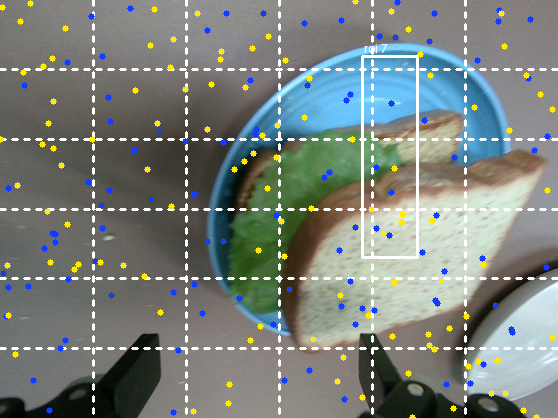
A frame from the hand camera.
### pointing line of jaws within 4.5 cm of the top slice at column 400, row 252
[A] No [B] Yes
A

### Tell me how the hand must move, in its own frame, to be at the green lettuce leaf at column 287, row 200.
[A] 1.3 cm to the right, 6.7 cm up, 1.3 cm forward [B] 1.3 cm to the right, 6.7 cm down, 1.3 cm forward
A

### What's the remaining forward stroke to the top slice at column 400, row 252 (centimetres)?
0.7 cm

